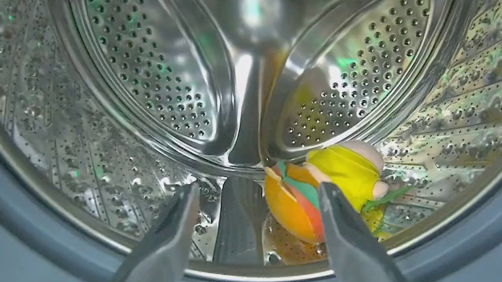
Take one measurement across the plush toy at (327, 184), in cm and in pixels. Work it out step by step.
Actual size ≈ 16.0 cm
Edges: (274, 216), (379, 154)
Apparent size = sqrt((379 - 274)^2 + (216 - 154)^2) = 122 px
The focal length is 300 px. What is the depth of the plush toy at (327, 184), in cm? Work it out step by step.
Depth = focal length * actual size / apparent size = 300 * 16.0 / 122 = 39.3 cm
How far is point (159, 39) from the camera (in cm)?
41.0
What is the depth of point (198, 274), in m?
0.239
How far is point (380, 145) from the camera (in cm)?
45.5
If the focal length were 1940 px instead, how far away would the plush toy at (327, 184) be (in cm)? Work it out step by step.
Depth = focal length * actual size / apparent size = 1940 * 16.0 / 122 = 254.4 cm
